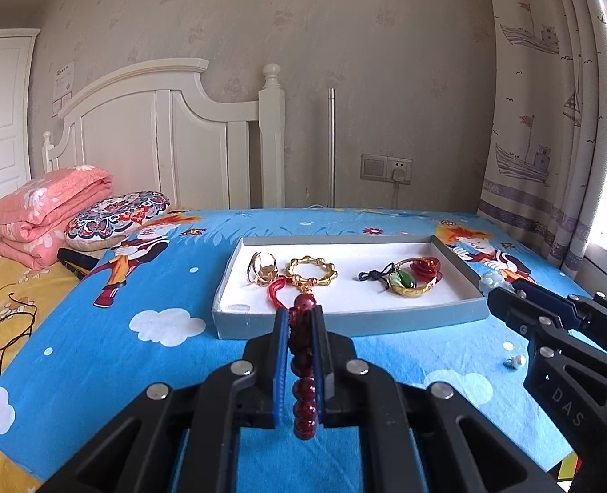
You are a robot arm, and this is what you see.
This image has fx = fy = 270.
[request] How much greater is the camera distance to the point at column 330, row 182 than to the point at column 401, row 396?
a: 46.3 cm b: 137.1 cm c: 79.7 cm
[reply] c
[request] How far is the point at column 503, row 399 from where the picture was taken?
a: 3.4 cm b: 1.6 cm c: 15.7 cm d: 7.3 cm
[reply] c
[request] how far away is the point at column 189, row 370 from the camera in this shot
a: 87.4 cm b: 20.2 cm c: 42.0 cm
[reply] b
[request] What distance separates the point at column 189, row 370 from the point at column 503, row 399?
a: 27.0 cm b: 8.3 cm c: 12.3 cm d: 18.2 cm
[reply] a
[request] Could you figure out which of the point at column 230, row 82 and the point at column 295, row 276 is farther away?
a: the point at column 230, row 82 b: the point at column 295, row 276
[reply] a
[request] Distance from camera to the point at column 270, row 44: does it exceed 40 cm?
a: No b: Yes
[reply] b
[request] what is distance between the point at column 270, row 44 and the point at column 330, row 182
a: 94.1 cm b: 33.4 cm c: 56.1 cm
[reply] c
